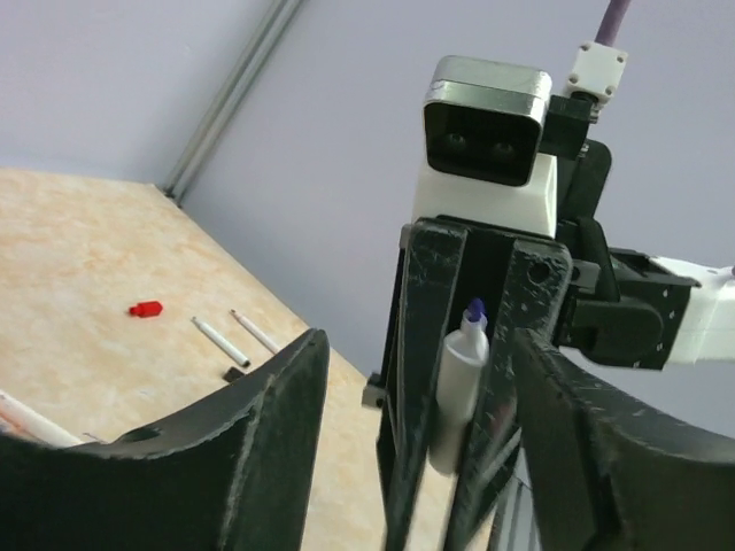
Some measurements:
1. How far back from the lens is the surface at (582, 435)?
That's 0.078 meters.
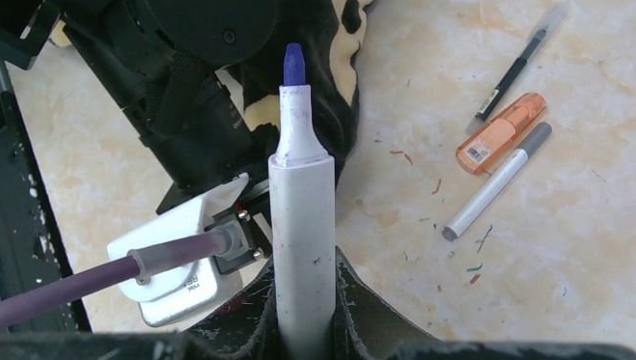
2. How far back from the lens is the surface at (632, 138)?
That's 0.322 meters.
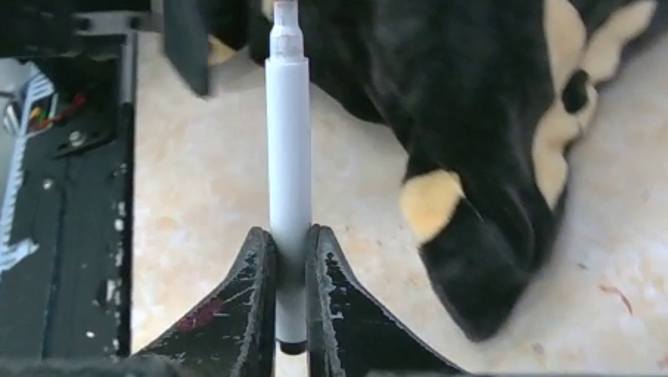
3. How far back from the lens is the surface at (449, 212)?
That's 0.389 meters.
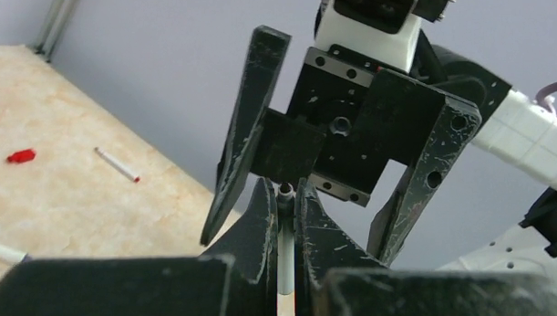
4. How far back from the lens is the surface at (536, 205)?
That's 0.429 meters.
